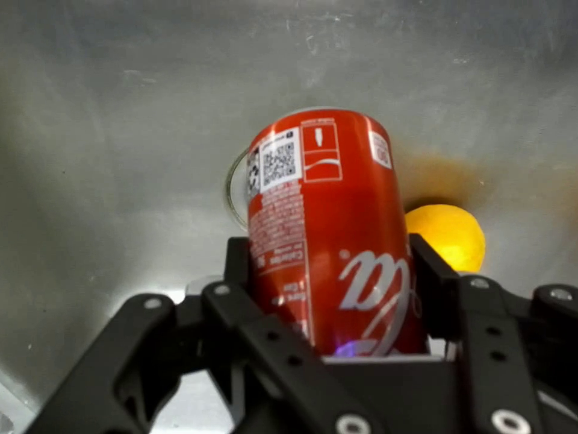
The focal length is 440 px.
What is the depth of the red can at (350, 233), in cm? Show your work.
Real size ≈ 5.1 cm
Endpoints: (249, 250), (405, 224)
Size in pixels = √((405 - 249)² + (250 - 224)²) = 158 px
Distance from the camera = focal length · real size / size in pixels = 440 · 5.1 / 158 = 14.2 cm
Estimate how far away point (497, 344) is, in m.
0.09
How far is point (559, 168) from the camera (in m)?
0.27
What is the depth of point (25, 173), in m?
0.26
